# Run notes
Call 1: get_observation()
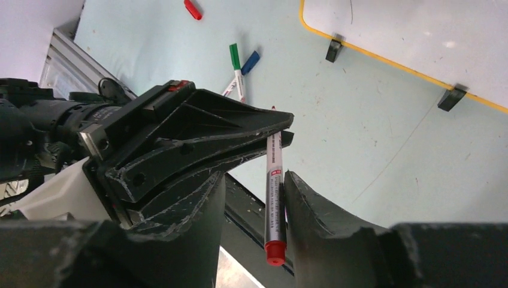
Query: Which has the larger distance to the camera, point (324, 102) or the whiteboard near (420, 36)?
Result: Point (324, 102)
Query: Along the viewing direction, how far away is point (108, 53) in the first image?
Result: 546 mm
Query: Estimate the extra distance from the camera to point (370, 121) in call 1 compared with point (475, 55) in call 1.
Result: 99 mm
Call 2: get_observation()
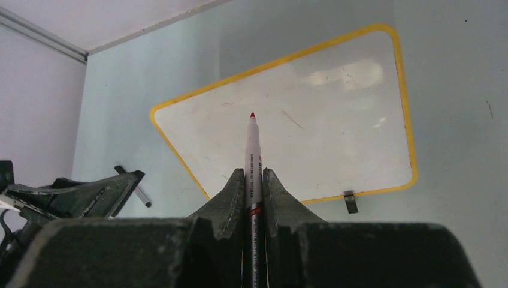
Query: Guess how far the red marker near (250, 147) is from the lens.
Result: 148 mm
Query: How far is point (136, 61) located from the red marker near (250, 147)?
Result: 617 mm
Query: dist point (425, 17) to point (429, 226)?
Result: 458 mm
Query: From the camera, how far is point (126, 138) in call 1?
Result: 159 mm
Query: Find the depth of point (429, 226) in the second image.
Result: 34 mm
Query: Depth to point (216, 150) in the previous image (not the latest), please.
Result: 171 mm
